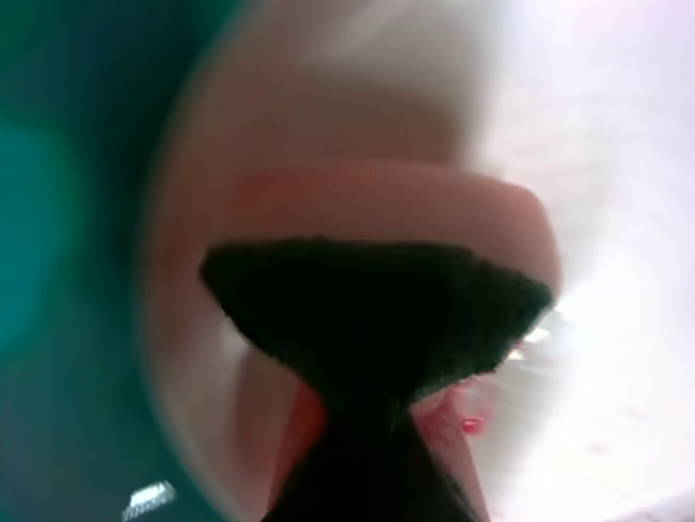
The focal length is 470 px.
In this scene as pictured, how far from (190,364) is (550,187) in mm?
101

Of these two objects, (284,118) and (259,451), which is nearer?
(284,118)

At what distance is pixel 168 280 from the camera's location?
0.383 ft

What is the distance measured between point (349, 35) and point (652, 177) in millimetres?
76

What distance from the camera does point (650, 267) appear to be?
115mm

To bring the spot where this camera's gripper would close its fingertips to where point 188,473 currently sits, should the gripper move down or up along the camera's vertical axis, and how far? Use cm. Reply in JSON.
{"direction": "down", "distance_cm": 3.0}

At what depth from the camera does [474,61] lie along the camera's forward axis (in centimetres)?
9.3

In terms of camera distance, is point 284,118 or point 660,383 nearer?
point 284,118

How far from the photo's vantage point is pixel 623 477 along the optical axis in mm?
143

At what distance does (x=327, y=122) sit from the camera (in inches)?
3.90

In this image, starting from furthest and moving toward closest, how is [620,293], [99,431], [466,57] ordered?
[99,431] → [620,293] → [466,57]

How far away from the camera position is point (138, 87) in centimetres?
10.3

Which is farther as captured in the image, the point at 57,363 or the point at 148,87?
the point at 57,363

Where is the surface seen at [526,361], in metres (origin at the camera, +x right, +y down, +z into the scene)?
(0.049, 0.027, 0.126)

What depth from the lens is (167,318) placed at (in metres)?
0.122

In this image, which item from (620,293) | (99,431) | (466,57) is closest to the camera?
(466,57)

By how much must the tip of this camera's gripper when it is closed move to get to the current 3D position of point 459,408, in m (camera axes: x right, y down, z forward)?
(0.027, 0.007, 0.033)

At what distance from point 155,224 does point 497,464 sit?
0.389ft

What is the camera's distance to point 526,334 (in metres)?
0.121

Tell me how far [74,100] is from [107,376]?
7.2 cm

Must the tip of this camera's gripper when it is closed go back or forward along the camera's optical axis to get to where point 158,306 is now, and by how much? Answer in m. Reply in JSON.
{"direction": "forward", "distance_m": 0.026}

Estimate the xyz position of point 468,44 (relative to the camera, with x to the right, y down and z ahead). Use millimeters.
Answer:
(24, -43, 92)

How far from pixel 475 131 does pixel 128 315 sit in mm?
97

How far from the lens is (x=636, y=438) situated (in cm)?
13.7

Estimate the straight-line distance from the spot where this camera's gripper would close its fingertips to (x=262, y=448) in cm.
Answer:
5.1

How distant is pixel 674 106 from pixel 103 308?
0.144 metres

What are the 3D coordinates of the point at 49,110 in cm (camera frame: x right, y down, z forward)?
(-6.4, -3.2, 10.4)
